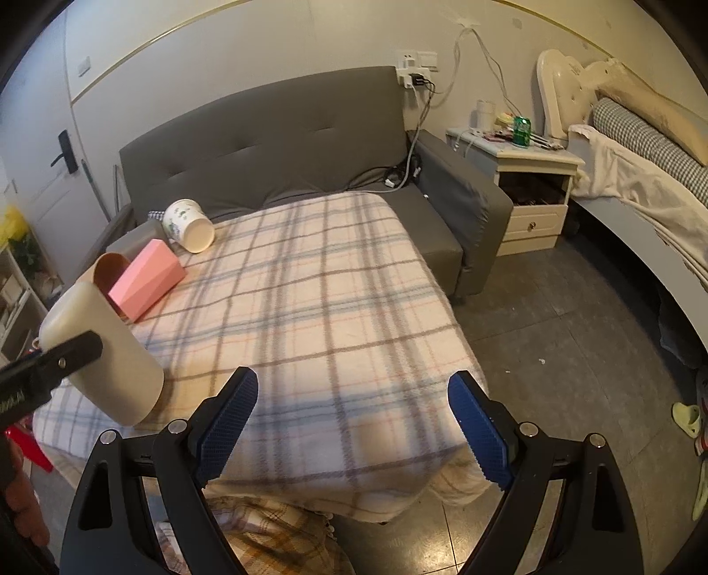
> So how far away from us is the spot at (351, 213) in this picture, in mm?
366 millimeters
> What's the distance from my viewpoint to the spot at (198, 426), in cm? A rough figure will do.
7 centimeters
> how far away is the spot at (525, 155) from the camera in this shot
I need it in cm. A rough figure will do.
68 centimeters
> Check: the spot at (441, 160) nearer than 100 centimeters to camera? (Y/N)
Y
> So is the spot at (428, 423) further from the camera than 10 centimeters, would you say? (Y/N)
Y
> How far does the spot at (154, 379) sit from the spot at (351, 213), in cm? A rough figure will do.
31 centimeters
